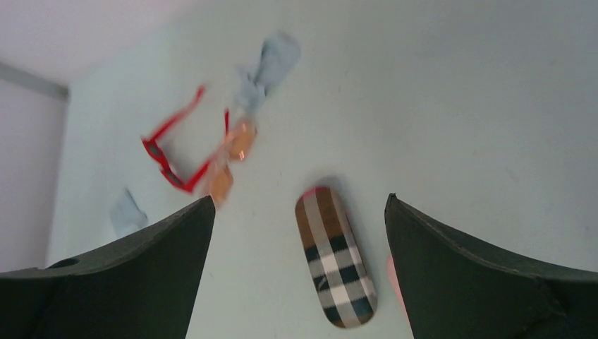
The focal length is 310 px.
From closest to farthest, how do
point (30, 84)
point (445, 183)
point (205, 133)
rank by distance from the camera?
point (445, 183) < point (205, 133) < point (30, 84)

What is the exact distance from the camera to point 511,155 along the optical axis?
0.997 ft

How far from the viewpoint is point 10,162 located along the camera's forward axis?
28.28 inches

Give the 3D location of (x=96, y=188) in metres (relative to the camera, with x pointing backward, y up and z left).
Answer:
(-0.648, -0.040, 0.440)

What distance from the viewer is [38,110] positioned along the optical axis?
79.4cm

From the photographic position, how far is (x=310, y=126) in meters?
0.42

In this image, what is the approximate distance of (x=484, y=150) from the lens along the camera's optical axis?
0.32 metres

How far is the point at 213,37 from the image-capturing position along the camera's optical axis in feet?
1.88

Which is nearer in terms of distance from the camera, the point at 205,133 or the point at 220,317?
the point at 220,317

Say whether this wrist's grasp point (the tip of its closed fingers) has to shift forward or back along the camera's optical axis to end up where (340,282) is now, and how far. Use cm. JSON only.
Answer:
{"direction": "forward", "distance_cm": 17.1}

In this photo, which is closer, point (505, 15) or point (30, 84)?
point (505, 15)

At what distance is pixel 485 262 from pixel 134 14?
2.500 ft

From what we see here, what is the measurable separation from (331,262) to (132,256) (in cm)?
27.3

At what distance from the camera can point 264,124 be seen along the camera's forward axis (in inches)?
18.28

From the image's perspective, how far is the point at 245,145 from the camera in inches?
18.40

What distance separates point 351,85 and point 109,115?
57.9 centimetres

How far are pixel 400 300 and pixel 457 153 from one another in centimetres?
16.9

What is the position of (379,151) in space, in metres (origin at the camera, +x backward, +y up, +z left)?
(-0.370, 0.022, -0.095)

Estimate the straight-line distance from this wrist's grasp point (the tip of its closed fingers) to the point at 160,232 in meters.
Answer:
0.07

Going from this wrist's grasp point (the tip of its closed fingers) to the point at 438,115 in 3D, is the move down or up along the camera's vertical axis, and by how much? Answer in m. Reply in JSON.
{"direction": "up", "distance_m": 0.079}

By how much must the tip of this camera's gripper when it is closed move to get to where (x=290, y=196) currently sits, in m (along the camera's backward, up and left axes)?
(-0.266, -0.020, 0.013)

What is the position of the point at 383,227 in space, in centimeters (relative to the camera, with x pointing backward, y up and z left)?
(-34.9, -6.7, -9.4)

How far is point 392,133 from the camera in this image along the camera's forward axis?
1.205 ft

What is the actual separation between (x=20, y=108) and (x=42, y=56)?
160 mm

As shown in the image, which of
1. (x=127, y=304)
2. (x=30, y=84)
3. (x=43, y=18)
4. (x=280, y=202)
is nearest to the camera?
(x=127, y=304)

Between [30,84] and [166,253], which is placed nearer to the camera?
[166,253]

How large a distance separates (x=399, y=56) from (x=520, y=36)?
12.7 centimetres
